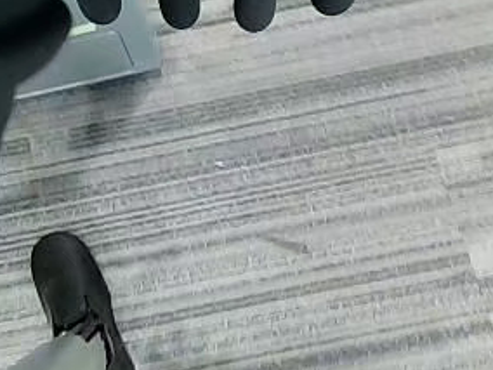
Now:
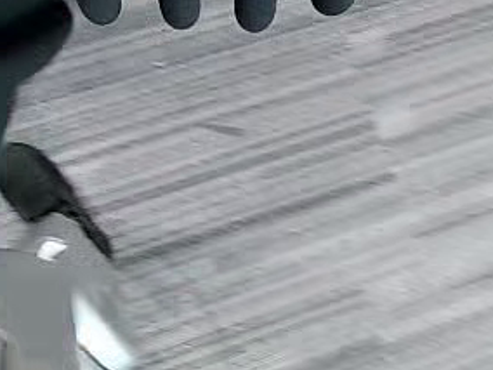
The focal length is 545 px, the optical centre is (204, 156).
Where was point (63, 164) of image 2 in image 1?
[106, 264]
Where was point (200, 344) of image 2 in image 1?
out of view
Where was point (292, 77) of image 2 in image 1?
[370, 192]
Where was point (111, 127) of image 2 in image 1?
[160, 231]
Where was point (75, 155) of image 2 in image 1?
[120, 256]
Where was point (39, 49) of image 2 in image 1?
on the gripper
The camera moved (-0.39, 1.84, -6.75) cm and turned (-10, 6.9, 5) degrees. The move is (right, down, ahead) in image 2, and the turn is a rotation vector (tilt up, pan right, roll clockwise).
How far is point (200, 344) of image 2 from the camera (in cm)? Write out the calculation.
In image 1: out of view, so can't triangulate
Depth: about 60.1 cm
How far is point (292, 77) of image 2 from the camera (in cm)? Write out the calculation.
In image 1: (370, 192)
Lens distortion: small
Without the rotation = (370, 192) rotated by (10, -6.9, -5) degrees = (299, 85)
Disparity in y = 85 - 77 = 8 px, too small to triangulate
Depth: about 64.8 cm
